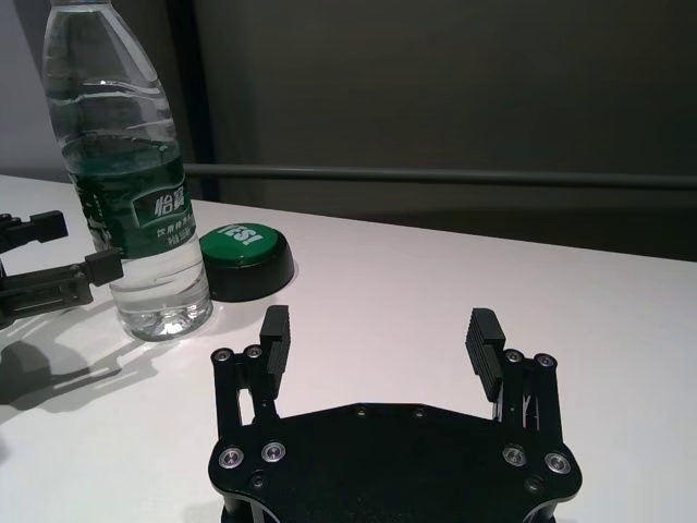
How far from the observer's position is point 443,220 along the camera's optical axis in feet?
3.210

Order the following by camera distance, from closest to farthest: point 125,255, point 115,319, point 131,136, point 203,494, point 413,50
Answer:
point 203,494 < point 131,136 < point 125,255 < point 115,319 < point 413,50

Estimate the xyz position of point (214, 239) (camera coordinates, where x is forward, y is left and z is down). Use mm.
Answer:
(354, 113, -22)

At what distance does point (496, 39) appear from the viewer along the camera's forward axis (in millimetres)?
769

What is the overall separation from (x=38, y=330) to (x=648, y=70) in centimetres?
95.1

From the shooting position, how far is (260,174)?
0.800m

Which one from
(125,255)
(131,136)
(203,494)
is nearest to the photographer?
(203,494)

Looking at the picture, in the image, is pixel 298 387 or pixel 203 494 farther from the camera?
pixel 298 387

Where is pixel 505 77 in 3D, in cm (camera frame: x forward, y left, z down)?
(79.7, -29.0, -35.2)

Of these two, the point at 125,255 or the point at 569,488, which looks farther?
the point at 125,255

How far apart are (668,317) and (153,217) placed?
37.6cm

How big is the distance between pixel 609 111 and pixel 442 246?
1.956 ft

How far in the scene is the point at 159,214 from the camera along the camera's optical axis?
0.259m

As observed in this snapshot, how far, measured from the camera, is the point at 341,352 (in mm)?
295

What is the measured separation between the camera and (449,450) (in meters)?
0.103

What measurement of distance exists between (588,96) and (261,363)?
86.5cm

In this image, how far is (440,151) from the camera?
893 mm

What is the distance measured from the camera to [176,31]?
34.08 inches

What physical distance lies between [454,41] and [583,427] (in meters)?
0.740

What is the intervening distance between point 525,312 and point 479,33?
637 millimetres

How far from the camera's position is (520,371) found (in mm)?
142

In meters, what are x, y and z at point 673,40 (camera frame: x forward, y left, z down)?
(0.718, -0.544, -0.380)

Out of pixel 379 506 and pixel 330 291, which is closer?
pixel 379 506
